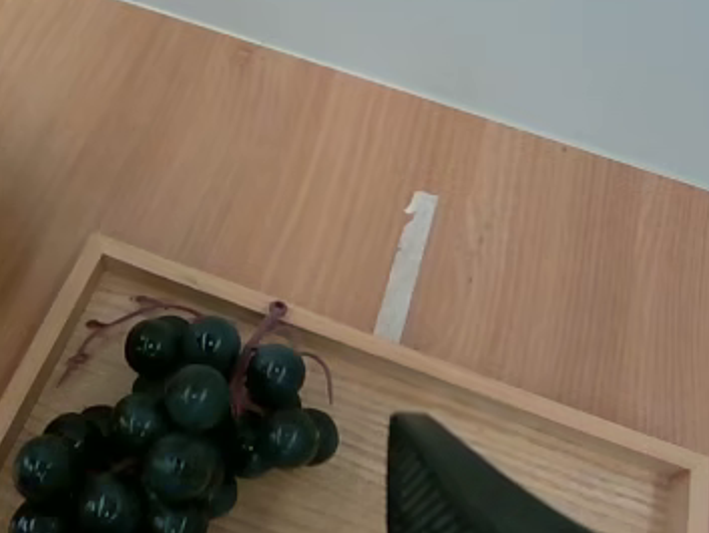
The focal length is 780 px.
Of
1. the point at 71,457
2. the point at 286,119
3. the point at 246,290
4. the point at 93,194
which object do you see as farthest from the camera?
the point at 286,119

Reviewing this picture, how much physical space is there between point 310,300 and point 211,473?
0.12 metres

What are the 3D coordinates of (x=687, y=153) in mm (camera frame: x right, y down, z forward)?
(162, -56, 399)

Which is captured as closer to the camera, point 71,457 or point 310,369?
point 71,457

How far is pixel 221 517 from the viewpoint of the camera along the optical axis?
28.7 cm

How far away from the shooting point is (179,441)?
0.24 m

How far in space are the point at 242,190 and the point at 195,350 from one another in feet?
0.37

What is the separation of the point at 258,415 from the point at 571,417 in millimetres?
125

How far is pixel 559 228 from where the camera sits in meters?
0.39

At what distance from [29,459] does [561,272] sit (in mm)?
249

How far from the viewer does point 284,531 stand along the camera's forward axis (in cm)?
28.9

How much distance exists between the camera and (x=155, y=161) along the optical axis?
1.191ft

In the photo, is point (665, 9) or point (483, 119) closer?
point (665, 9)

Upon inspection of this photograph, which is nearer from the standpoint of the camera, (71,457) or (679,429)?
(71,457)

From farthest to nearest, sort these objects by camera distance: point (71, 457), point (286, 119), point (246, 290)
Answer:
point (286, 119), point (246, 290), point (71, 457)

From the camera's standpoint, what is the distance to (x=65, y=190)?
1.138 ft

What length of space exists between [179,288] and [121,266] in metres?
0.03

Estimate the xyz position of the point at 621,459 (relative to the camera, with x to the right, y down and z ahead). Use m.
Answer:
(0.105, 0.076, 0.325)

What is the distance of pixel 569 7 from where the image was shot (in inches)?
13.49

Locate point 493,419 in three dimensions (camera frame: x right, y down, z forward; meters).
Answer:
(0.055, 0.061, 0.325)

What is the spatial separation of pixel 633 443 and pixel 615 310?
0.243 ft

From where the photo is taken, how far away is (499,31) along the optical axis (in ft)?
1.19

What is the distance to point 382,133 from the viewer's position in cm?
39.6
